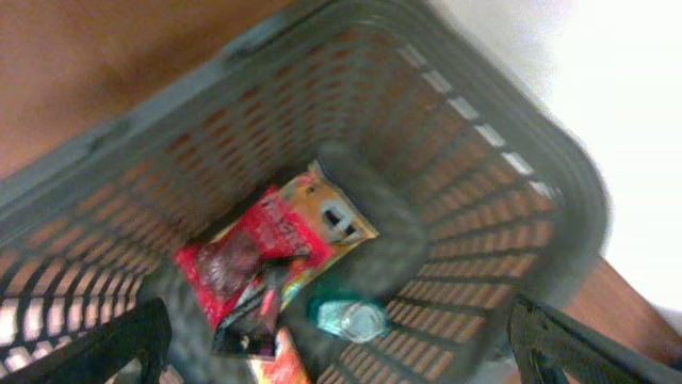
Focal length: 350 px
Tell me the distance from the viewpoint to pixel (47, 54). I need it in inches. It's roughly 18.8 in from the lens.
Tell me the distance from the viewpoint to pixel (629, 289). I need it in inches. It's roughly 22.5 in from the lens.
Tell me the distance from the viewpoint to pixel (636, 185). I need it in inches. It's roughly 18.3 in from the lens.
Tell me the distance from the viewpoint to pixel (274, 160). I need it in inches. It's roughly 16.8 in from the lens.
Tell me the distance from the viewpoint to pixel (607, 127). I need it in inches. It's roughly 17.6 in from the lens.
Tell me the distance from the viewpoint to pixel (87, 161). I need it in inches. It's roughly 8.6 in from the lens.
